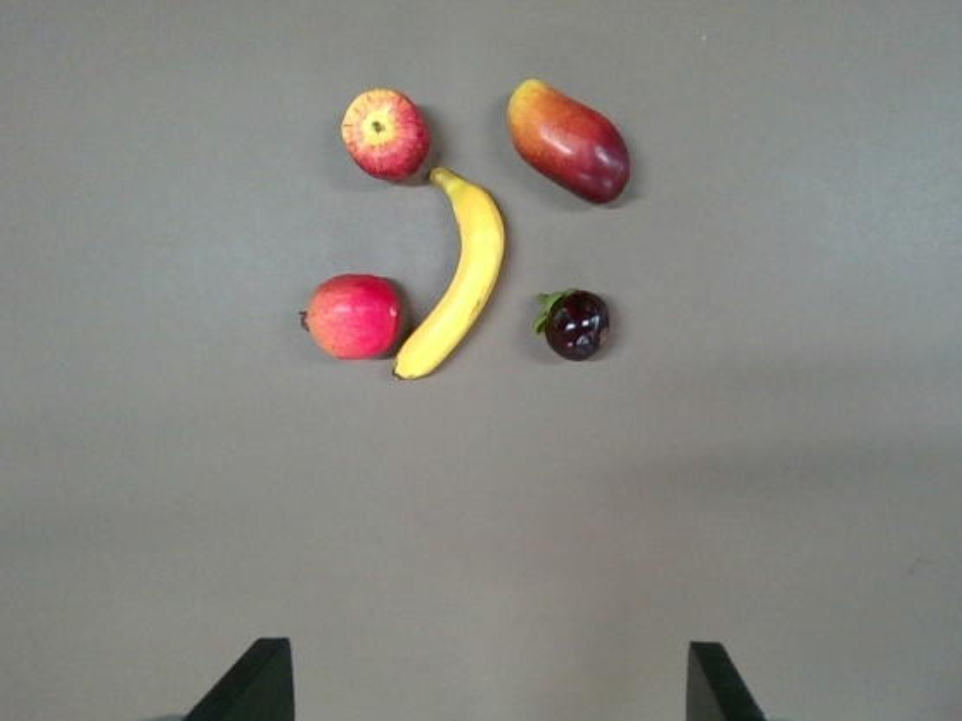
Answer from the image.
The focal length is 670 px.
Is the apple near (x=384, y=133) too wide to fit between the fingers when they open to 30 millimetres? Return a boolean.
True
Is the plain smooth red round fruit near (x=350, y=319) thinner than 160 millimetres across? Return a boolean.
True
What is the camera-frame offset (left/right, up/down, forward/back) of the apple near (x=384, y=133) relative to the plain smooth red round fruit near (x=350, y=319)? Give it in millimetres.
35 millimetres to the right / 147 millimetres up / 27 millimetres back.
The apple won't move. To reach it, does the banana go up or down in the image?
Up.
